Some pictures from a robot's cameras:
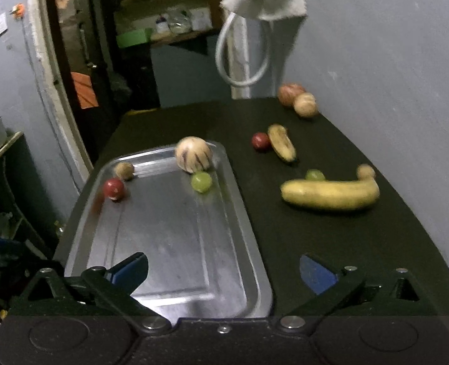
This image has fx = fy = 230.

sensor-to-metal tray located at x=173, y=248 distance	24.1 cm
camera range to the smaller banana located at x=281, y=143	33.8 cm
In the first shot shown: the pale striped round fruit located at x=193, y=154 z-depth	31.6 cm
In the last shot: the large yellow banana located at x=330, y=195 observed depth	24.3 cm
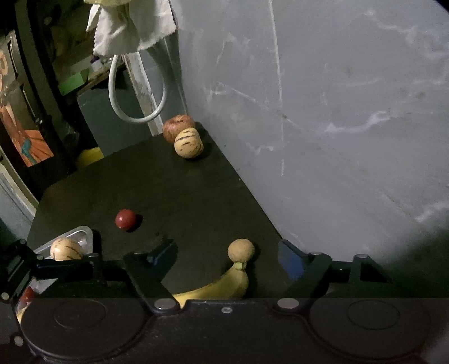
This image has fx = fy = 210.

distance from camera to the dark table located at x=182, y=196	31.1 cm
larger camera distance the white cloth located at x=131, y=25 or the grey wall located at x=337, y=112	the white cloth
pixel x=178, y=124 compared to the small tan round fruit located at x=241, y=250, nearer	the small tan round fruit located at x=241, y=250
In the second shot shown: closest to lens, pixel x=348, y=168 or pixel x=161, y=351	pixel x=161, y=351
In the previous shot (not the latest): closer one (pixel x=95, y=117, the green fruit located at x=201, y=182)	the green fruit located at x=201, y=182
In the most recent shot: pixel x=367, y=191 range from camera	8.8 cm
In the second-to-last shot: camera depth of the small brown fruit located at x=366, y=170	28.5 cm
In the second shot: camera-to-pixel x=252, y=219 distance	26.0 cm
